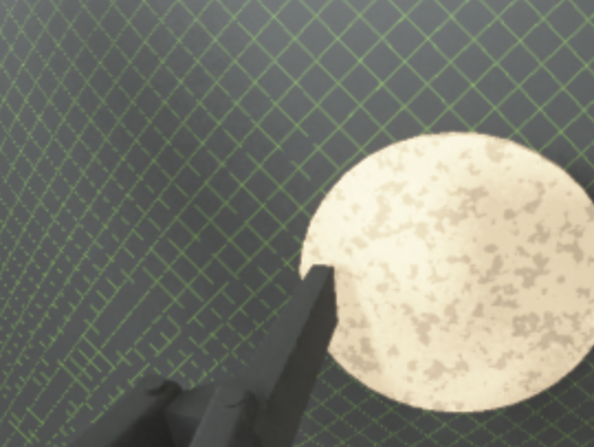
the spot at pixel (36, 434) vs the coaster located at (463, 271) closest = coaster located at (463, 271)
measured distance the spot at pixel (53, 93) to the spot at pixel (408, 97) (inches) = 4.4
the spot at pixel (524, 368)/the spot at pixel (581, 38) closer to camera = spot at pixel (581, 38)
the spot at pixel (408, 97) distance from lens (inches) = 5.3
